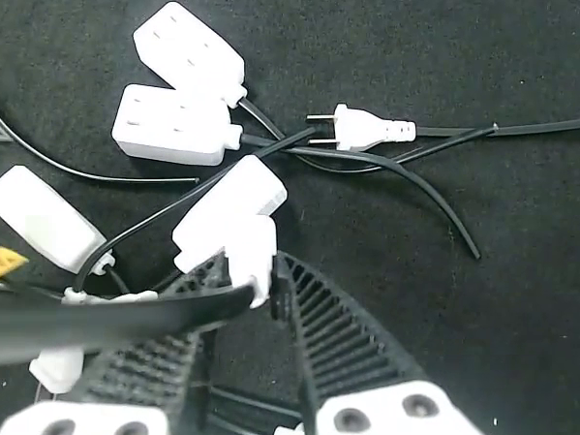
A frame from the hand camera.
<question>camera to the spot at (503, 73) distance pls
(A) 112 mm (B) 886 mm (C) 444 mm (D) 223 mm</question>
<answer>D</answer>
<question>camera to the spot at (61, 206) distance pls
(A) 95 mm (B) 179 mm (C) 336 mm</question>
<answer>B</answer>
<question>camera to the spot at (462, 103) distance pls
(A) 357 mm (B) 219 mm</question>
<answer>B</answer>
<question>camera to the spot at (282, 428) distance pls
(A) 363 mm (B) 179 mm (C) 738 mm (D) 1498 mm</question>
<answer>B</answer>
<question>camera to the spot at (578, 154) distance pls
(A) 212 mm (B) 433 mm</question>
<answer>A</answer>
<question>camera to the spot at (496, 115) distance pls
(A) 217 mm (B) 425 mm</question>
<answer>A</answer>
